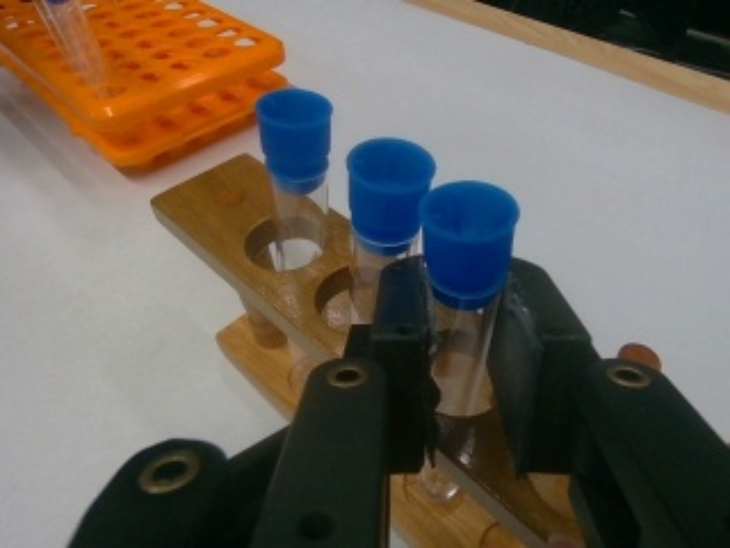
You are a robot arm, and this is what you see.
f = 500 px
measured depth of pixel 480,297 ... 7.6 cm.
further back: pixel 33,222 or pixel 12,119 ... Pixel 12,119.
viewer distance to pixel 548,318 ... 7.7 cm.
